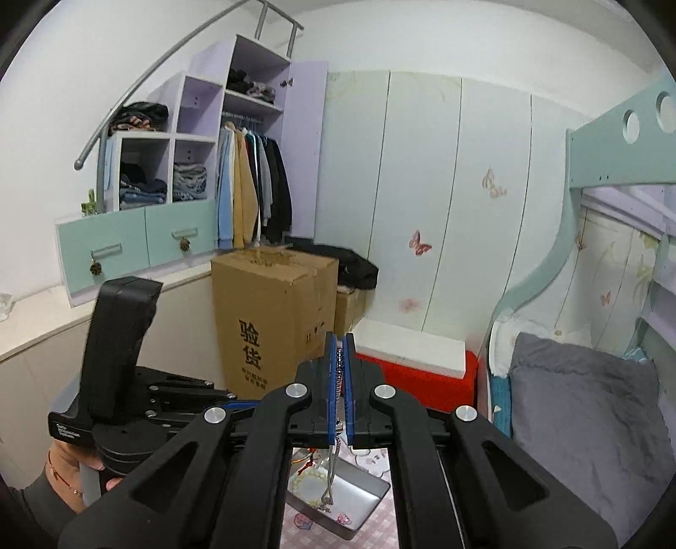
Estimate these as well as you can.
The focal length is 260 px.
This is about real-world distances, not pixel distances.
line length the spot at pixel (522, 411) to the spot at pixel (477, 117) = 132.7 centimetres.
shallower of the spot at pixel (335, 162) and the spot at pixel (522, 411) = The spot at pixel (522, 411).
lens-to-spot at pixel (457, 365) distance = 110.9 centimetres.
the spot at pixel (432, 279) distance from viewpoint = 133.1 centimetres.
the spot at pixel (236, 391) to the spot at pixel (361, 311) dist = 81.8 centimetres.
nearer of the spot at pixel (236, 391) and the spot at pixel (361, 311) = The spot at pixel (236, 391).
